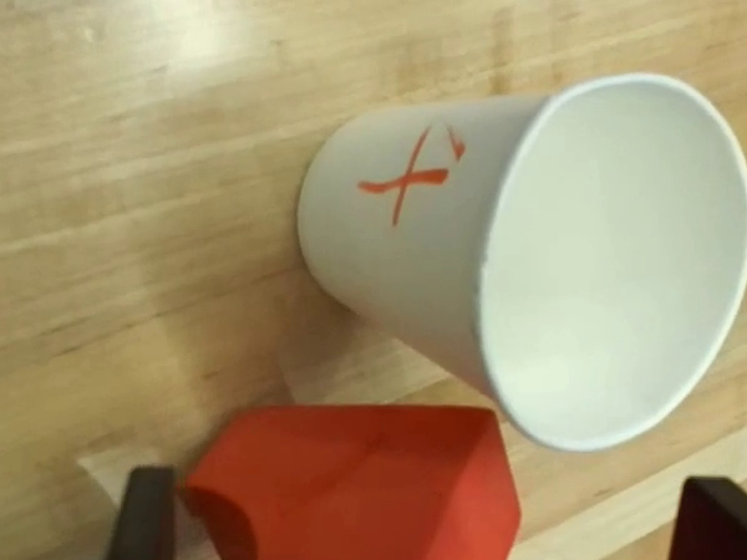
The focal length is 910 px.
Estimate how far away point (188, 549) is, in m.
0.269
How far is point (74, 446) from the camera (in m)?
0.242
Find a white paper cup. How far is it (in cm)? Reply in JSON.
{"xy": [489, 184], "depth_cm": 17.2}
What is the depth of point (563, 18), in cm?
26.8
